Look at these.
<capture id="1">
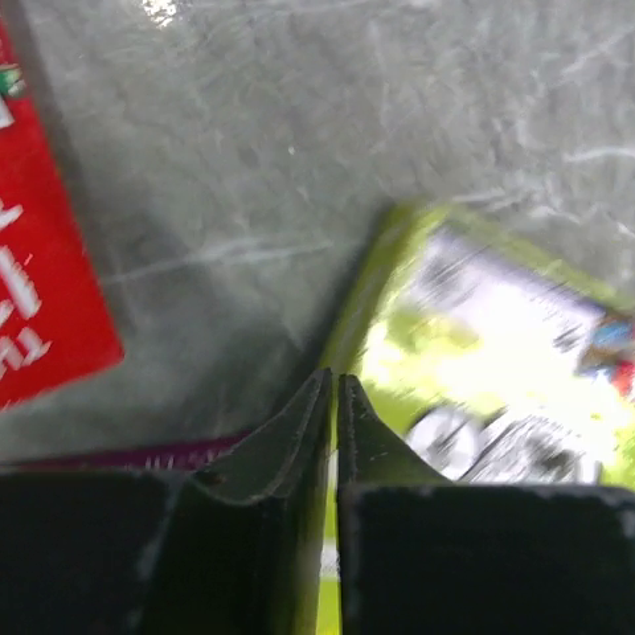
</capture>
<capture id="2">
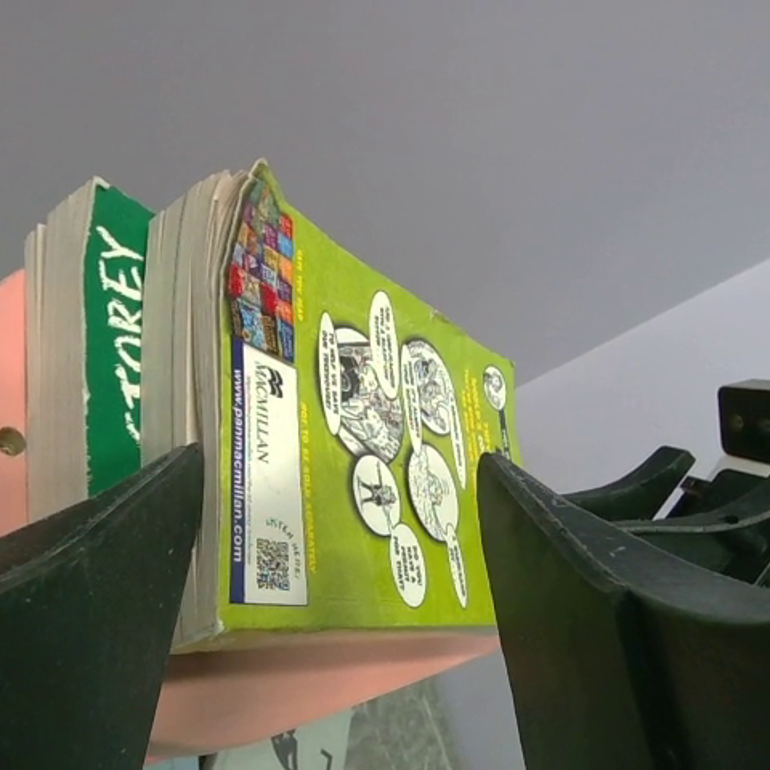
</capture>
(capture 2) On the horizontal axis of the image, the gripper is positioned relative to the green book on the right.
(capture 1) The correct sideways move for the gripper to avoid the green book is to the left.
